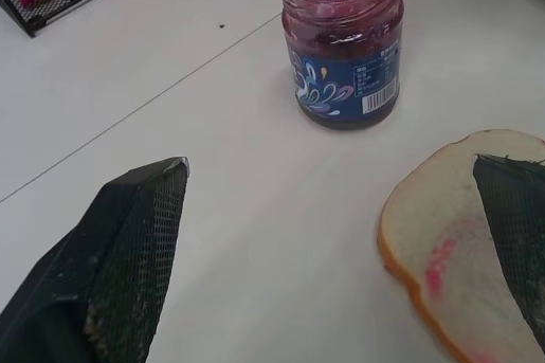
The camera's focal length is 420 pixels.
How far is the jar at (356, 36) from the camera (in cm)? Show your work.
Real size ~ 5.2 cm
Edge pixels: (286, 36), (400, 36)
Size in the image = 400 - 286 = 114 px
Distance = focal length * real size / size in the image = 420 * 5.2 / 114 = 19.2 cm
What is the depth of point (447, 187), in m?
0.177
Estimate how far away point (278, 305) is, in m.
0.171
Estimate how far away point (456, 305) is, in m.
0.150
